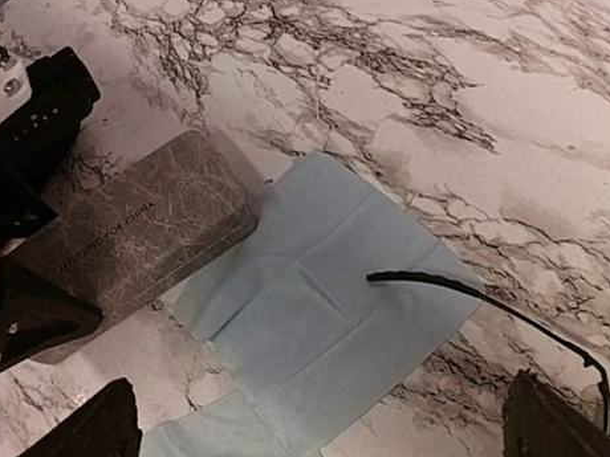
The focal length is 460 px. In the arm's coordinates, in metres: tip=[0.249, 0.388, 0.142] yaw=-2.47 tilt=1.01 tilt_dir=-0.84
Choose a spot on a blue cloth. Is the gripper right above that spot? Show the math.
Blue cloth: pixel (314, 341)
Going straight down, the gripper lands at: (342, 423)
Error right in the image ≈ -0.014 m
Error up in the image ≈ 0.044 m
Image right, in the arm's axes = (cos(yaw), sin(yaw)) = (cos(-2.47), sin(-2.47)) = (-0.783, -0.622)
Image up, in the arm's axes = (-sin(yaw), cos(yaw)) = (0.622, -0.783)
Move = error right · image right + error up · image up = -0.014 · (-0.783, -0.622) + 0.044 · (0.622, -0.783) = (0.038, -0.026) m
Target = tip + move = (0.249, 0.388) + (0.038, -0.026) = (0.287, 0.362) m
Length of the move = √(0.038² + (-0.026)²) = 0.046 m
Lined up (within 0.02 m)? 0.046 ≥ 0.02, so no
